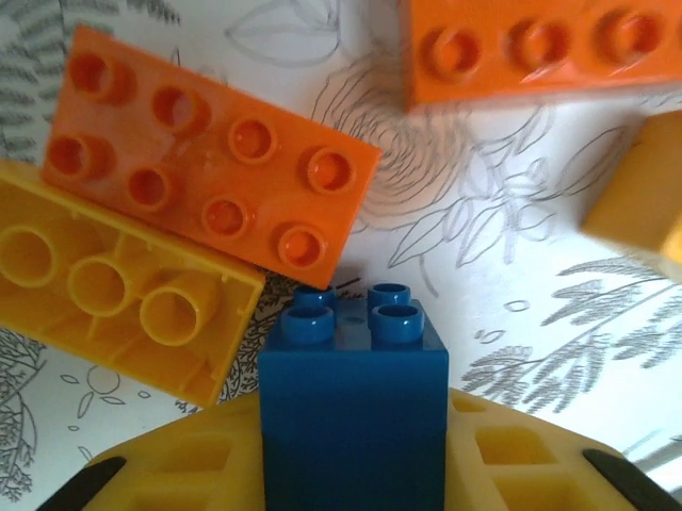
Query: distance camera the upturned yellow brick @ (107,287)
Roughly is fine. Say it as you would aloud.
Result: nine centimetres
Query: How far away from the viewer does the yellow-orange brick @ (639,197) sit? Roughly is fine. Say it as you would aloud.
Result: nine centimetres
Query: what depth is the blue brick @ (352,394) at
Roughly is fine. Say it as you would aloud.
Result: seven centimetres
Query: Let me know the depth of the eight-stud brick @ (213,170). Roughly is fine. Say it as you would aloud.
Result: eight centimetres
